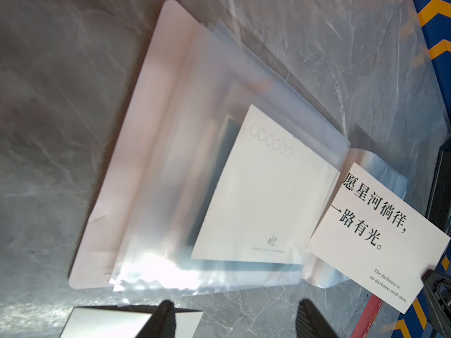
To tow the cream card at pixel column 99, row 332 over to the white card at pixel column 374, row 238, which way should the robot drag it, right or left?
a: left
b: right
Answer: b
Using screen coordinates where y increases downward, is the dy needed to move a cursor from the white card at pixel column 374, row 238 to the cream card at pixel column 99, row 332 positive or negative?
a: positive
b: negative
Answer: a
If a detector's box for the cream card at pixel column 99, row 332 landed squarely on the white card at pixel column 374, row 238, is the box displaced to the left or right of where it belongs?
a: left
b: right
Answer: b
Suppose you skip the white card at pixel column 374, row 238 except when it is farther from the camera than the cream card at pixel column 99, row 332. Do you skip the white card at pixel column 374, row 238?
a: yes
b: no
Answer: b
